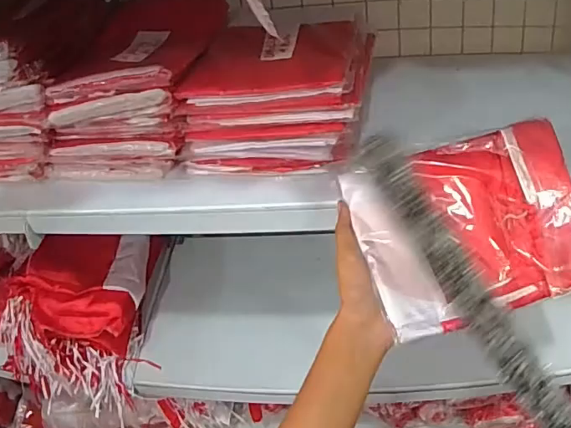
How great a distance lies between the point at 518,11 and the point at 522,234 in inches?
16.71

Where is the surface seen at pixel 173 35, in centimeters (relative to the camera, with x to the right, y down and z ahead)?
(-16.7, -23.1, 67.1)

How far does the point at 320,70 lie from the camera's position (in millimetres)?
529

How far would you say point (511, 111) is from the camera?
1.892ft

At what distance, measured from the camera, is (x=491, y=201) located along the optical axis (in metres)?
0.472

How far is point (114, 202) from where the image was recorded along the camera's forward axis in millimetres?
624

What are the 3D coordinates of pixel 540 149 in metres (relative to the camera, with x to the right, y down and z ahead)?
(0.253, -0.064, 0.465)

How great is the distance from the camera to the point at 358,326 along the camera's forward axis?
1.403 ft

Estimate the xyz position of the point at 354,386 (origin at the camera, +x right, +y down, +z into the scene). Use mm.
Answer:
(50, 144, 413)

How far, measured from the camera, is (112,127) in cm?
58.0

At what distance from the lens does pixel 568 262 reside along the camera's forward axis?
1.483 ft

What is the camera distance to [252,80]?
21.42 inches

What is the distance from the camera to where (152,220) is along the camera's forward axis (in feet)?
2.038

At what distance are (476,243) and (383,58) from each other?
41.7cm

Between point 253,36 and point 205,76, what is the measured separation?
4.16 inches
